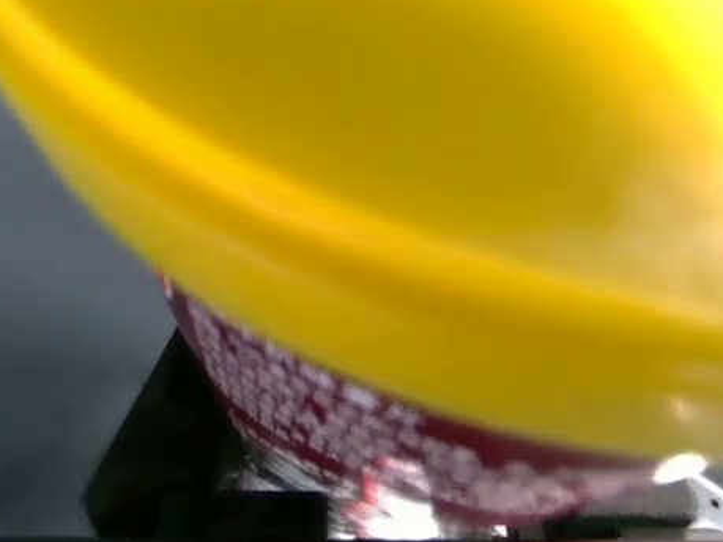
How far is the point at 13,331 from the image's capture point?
0.607ft

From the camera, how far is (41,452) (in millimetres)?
170

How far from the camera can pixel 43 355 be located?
18.4 centimetres

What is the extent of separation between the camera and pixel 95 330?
197 millimetres

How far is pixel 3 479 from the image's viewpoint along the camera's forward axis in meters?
0.163

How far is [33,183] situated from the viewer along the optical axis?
0.699 feet

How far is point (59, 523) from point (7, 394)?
50mm

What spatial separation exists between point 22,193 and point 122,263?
5.3 centimetres

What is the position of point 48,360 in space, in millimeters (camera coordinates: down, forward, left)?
(34, 184, 120)

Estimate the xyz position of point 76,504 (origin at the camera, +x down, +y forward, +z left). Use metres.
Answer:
(0.083, 0.171, 0.101)

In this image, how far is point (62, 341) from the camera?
190mm

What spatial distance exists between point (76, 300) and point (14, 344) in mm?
28

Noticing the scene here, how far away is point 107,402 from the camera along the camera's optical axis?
18.5 centimetres

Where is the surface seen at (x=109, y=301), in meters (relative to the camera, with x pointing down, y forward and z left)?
(0.013, 0.206, 0.107)

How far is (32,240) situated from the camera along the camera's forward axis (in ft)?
0.672

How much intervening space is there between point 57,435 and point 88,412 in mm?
13

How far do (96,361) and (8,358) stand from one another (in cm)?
3.1
